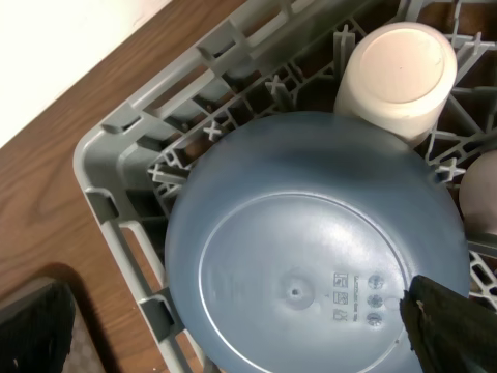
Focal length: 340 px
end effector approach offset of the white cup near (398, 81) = 0.119 m
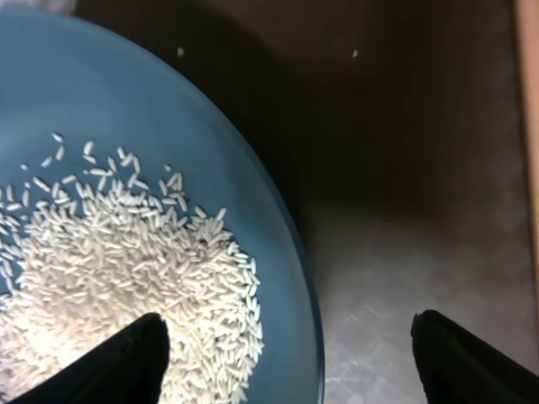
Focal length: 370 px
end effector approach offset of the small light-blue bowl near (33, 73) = 0.057 m
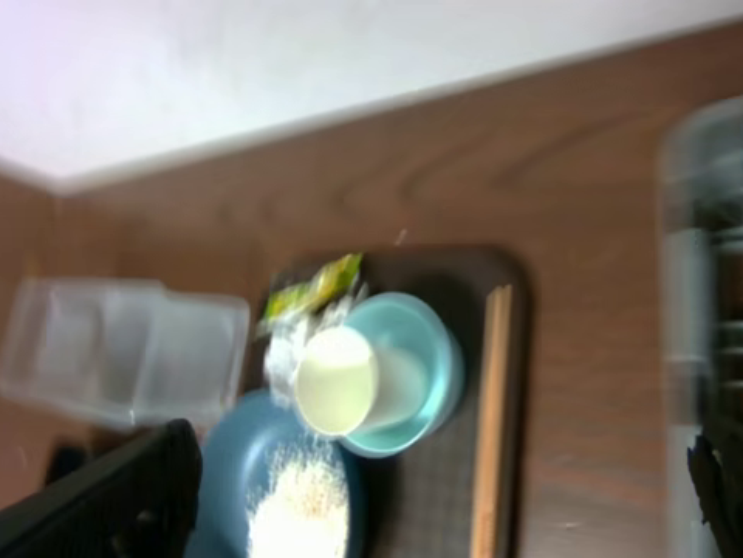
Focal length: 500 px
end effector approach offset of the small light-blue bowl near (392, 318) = 0.278 m
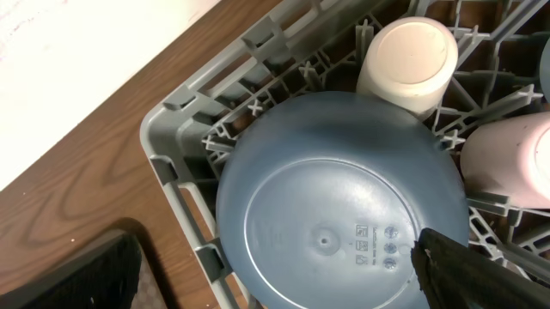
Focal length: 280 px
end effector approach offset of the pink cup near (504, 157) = 0.092 m
